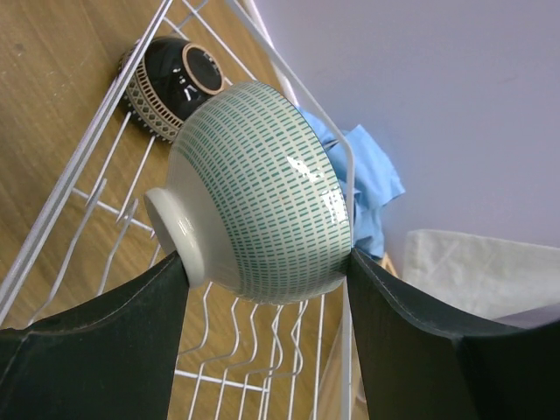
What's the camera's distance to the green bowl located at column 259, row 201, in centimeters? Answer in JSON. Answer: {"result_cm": 12.5}
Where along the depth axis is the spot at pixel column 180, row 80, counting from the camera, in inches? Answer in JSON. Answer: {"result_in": 12.3}
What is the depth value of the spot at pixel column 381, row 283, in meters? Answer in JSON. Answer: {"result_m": 0.100}
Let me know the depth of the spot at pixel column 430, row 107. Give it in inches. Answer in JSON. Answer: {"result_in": 22.1}
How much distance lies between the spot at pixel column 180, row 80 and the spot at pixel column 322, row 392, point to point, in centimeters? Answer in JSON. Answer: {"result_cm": 44.1}
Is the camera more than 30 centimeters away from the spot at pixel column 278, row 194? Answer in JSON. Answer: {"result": false}
